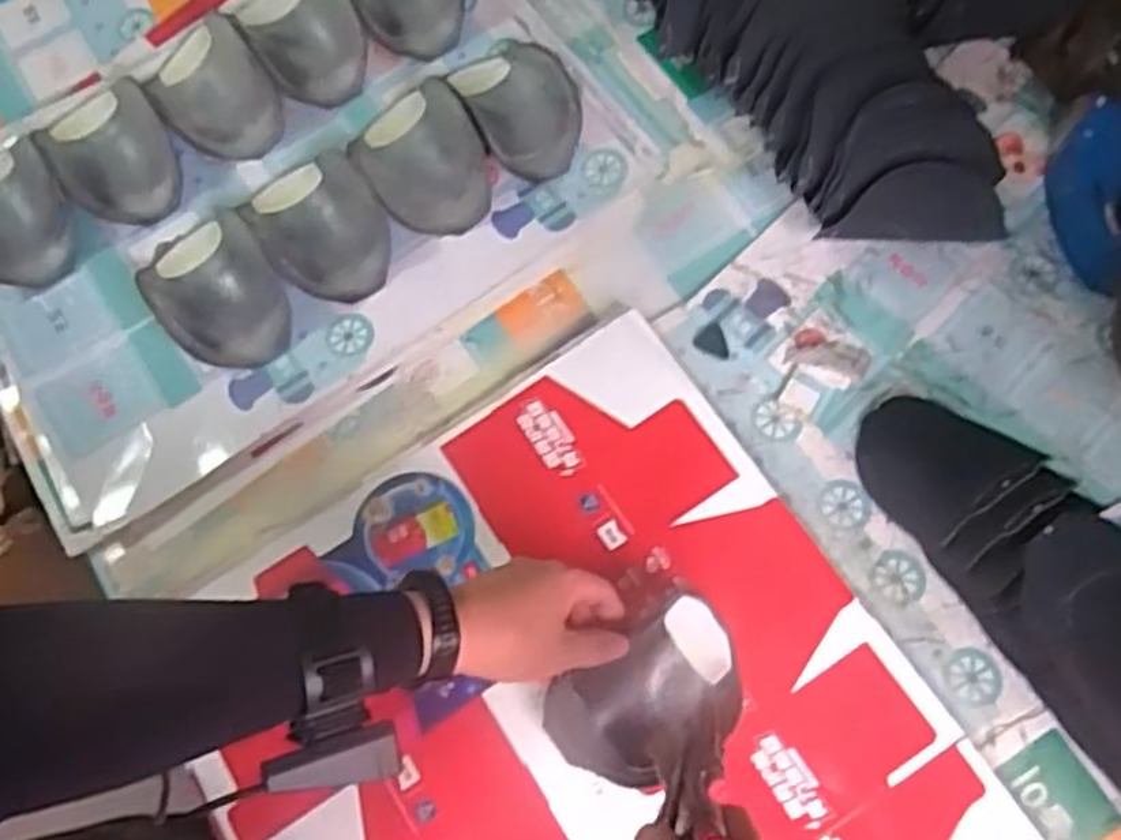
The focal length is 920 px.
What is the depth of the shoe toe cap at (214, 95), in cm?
81.3
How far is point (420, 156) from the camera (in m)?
0.778
